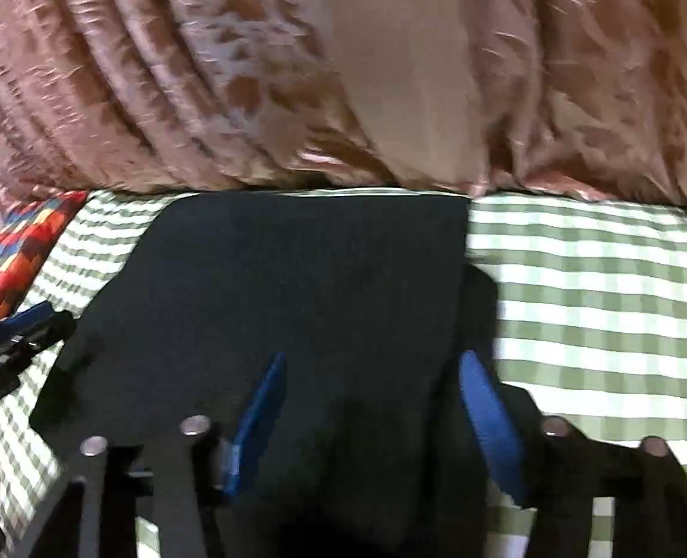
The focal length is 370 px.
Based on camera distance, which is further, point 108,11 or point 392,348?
point 108,11

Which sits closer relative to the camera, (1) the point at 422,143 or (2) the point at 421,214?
(2) the point at 421,214

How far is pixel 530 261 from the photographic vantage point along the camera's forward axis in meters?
0.233

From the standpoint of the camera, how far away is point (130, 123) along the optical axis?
362mm

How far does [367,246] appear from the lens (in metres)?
0.192

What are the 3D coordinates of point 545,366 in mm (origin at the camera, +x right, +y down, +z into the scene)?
(116, 52, 185)

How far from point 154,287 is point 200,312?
0.179ft

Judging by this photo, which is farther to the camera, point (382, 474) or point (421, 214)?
point (421, 214)

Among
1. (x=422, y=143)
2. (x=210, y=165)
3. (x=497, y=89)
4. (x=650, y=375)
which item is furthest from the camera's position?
(x=210, y=165)

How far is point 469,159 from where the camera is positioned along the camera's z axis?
10.90 inches

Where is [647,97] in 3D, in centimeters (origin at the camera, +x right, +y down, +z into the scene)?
(20.8, -12.5, 16.3)

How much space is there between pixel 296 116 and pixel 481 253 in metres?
0.202

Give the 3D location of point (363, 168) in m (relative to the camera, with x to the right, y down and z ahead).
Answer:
(0.019, -0.110, 0.350)

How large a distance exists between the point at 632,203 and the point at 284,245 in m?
0.294

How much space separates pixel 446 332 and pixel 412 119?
181mm

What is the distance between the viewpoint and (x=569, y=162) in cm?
26.0

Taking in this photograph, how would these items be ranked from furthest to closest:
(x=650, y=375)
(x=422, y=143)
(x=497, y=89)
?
(x=422, y=143) > (x=497, y=89) > (x=650, y=375)

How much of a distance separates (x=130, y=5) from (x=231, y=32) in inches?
4.31

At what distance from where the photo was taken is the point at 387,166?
332 mm

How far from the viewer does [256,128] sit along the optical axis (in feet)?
1.040

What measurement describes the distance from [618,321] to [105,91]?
0.545 meters

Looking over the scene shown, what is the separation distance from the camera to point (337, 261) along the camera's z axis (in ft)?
0.629

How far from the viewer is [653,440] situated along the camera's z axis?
0.187ft
